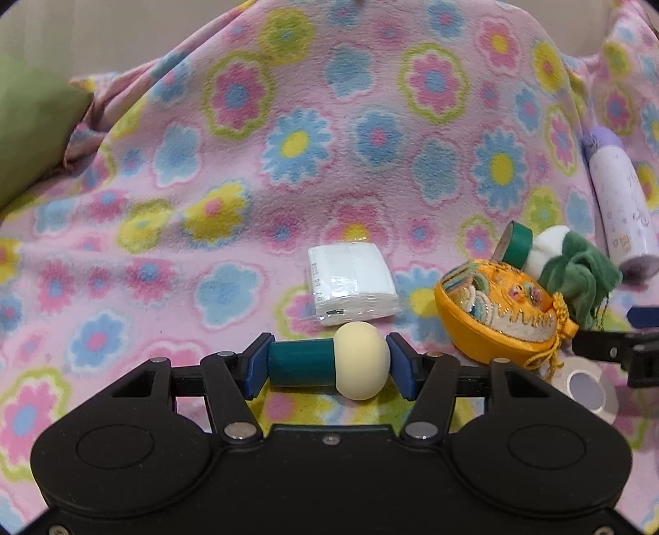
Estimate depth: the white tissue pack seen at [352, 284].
The white tissue pack seen at [352, 284] appears at a camera distance of 18.0 cm.
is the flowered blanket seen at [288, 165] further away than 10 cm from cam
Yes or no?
yes
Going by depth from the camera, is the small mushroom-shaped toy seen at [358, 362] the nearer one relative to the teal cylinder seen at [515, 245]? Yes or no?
yes
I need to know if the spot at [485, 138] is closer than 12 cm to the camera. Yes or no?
no
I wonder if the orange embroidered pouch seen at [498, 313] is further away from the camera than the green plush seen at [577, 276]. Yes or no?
no
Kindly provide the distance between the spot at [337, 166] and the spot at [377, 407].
The real-world distance between the spot at [337, 166] and the spot at [377, 407] is approximately 17.8 cm.
